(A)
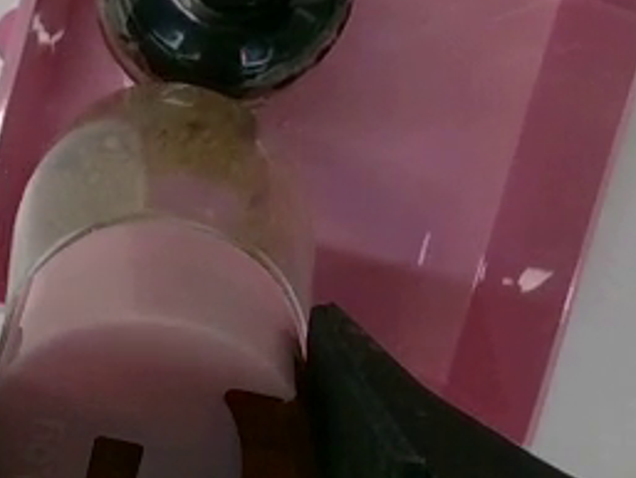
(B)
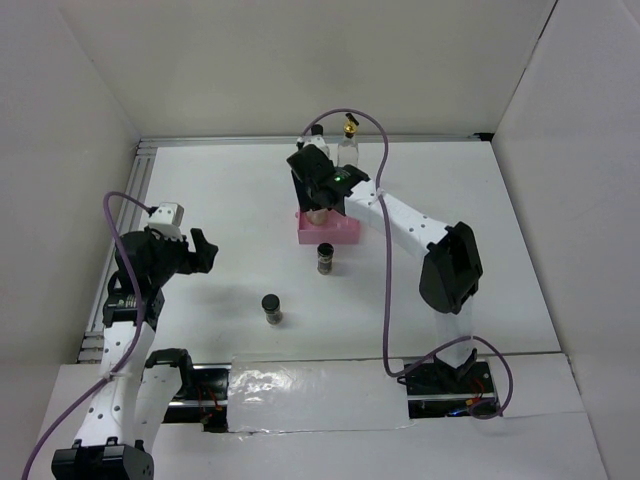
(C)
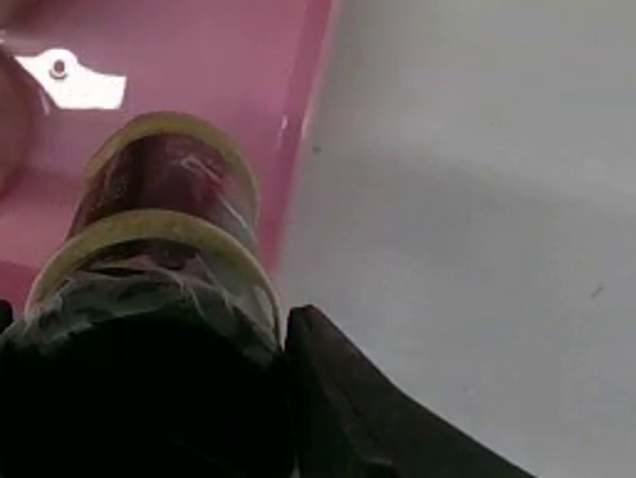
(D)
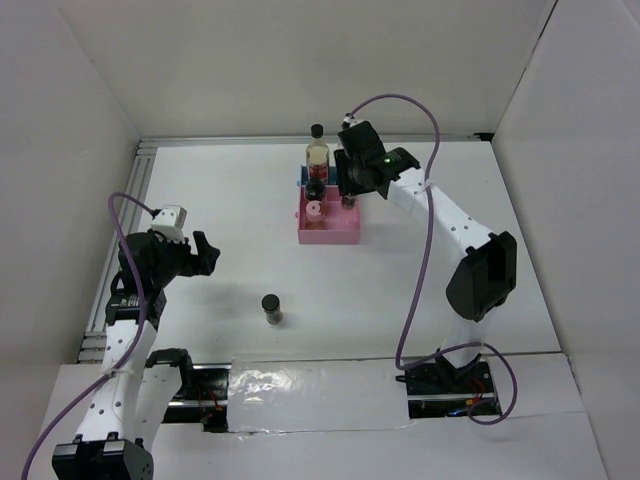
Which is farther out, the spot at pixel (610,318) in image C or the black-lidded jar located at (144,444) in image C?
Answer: the spot at pixel (610,318) in image C
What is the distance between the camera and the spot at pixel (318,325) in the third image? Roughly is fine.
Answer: roughly 13cm
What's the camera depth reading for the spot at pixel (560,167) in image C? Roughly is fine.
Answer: roughly 36cm
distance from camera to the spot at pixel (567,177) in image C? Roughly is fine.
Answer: roughly 36cm
